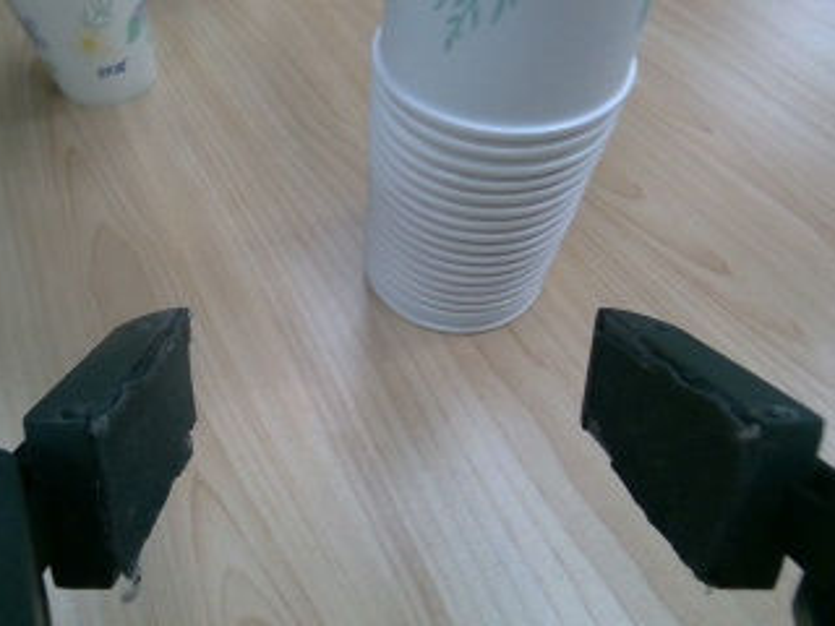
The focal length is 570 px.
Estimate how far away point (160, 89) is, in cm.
30.6
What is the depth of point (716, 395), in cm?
6.9
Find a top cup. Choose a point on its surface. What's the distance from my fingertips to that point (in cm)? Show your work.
Where the fingertips would meet: pixel (388, 345), depth ≈ 11.2 cm
Top cup: pixel (499, 61), depth ≈ 12.8 cm
Forward = object depth - fingertip depth = 12.8 - 11.2 = 1.6 cm
Right of the fingertips ≈ 2.7 cm
Down from the fingertips ≈ -6.4 cm
Distance = √(forward² + right² + down²) = √(1.6² + 2.7² + (-6.4)²) = 7.1 cm
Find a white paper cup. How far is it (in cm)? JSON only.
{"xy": [90, 35], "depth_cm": 26.6}
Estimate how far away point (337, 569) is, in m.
0.173
